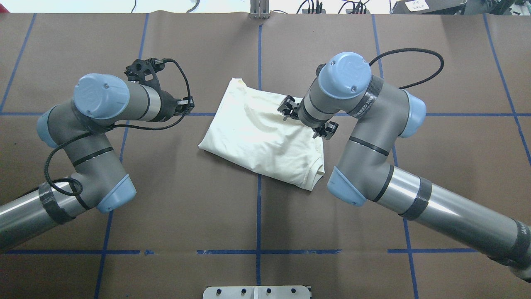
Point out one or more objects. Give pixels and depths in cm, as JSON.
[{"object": "aluminium frame post", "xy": [259, 9], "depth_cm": 99.1}]
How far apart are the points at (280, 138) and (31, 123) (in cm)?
75.4
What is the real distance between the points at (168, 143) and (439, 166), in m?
0.797
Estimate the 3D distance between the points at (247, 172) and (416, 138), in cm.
51.5
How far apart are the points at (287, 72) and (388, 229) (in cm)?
56.6
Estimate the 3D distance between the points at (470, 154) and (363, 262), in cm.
46.2
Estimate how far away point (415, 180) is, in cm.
49.9
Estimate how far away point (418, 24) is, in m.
1.027
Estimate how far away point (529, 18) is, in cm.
104.0
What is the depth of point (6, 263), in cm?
73.5
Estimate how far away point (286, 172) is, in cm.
80.2
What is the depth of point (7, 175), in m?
0.821
